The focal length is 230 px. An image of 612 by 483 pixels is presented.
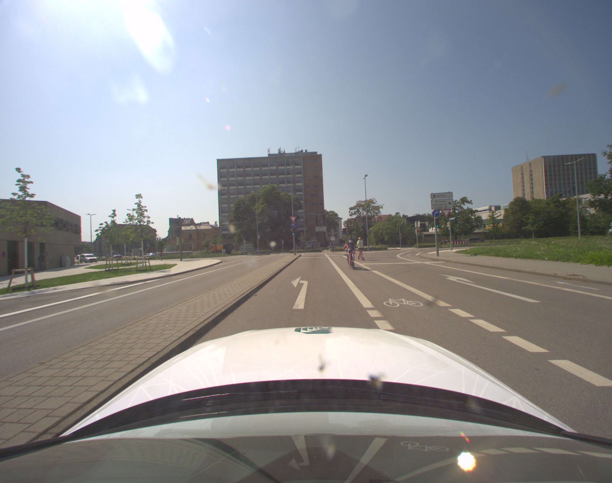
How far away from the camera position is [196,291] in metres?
7.57

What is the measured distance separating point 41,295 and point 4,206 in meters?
6.21

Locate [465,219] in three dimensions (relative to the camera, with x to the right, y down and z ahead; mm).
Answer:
(38009, -5044, 56195)

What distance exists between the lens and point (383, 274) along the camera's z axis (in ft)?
34.0

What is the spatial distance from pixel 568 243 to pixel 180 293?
25.6 meters

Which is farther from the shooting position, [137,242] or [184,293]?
[137,242]

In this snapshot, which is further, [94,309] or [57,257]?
[57,257]

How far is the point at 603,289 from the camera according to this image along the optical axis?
6641mm

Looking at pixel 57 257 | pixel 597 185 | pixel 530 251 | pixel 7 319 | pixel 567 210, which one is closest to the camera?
pixel 7 319

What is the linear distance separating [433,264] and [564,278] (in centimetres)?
651

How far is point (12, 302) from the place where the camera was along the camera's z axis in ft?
25.2

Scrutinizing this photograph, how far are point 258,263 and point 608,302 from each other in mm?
17627

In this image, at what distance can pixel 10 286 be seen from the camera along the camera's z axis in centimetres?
1342

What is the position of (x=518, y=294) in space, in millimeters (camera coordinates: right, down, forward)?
(5548, 1446, 6106)

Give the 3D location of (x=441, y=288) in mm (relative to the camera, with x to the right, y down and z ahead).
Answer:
(4103, 1493, 7134)

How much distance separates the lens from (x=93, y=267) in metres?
27.1

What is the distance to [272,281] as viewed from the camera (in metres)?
9.13

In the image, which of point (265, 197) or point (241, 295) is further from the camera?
point (265, 197)

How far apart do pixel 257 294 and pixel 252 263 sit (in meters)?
13.0

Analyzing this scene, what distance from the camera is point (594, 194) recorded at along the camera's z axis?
58.7 metres

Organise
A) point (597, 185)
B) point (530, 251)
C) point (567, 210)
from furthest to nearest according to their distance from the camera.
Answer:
1. point (567, 210)
2. point (597, 185)
3. point (530, 251)

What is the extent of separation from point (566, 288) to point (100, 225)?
30190 millimetres

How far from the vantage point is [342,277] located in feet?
32.7
